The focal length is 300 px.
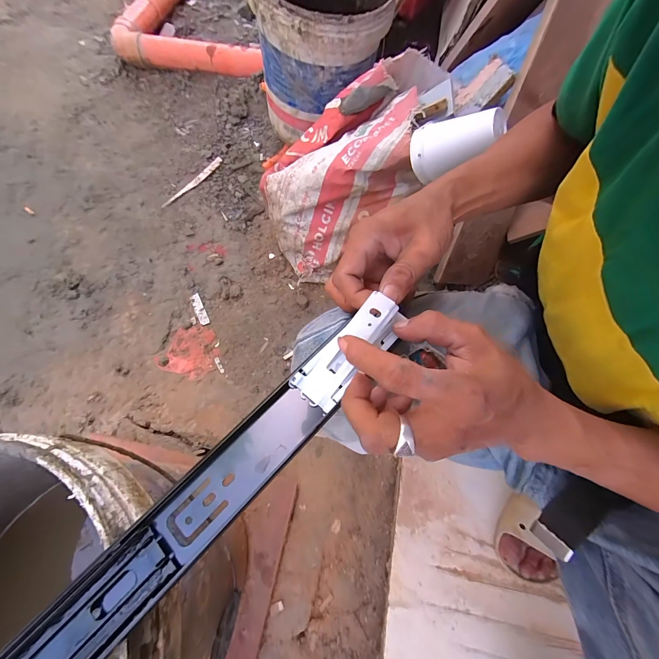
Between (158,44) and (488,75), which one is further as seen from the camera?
(158,44)

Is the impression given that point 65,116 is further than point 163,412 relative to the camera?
Yes

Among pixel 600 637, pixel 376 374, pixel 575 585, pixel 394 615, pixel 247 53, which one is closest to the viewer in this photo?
pixel 376 374

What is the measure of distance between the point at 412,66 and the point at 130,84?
1.008 meters

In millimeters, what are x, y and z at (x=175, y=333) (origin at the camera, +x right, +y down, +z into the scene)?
(-359, 10, 698)

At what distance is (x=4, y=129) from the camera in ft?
3.117

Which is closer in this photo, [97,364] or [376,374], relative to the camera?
[376,374]

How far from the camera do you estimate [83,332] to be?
27.29 inches

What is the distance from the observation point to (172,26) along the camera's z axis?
3.612 feet

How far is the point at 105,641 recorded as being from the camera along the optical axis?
0.159m

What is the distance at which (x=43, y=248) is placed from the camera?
0.776 meters

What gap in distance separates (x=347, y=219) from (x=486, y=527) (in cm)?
58.6

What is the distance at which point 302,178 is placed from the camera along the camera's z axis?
1.817ft

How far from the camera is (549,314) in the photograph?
0.923 feet

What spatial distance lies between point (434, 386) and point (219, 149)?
1.016 meters

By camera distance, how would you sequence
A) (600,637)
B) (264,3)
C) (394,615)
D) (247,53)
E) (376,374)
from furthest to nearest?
(247,53), (264,3), (394,615), (600,637), (376,374)

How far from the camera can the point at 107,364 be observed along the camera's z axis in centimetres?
66.8

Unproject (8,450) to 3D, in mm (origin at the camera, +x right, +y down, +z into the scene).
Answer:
(-223, 84, 208)

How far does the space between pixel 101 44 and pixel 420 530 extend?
1884 millimetres

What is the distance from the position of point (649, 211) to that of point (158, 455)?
637 mm

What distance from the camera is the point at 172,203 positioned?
2.703ft

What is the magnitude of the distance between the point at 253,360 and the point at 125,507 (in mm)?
448

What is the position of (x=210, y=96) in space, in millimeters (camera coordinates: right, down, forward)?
(-380, -745, 956)
